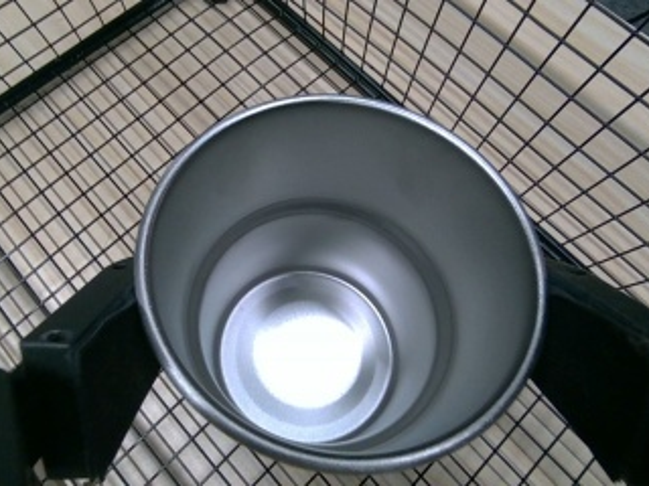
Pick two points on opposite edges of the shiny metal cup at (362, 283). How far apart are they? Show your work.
Actual size ≈ 6.8 cm
Edges: (138, 283), (544, 283)
Apparent size = 544 - 138 = 406 px
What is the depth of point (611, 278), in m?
0.179
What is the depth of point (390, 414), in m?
0.109
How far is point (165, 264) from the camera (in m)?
0.082
